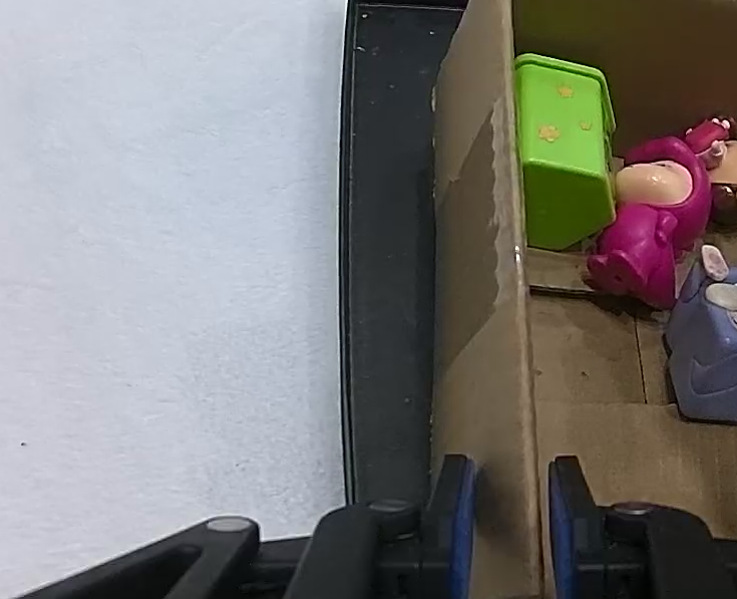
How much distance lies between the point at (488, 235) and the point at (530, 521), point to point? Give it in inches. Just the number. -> 2.8
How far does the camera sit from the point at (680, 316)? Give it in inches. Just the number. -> 9.6
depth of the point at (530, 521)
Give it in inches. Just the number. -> 5.4
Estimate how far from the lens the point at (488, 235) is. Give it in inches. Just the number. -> 7.1
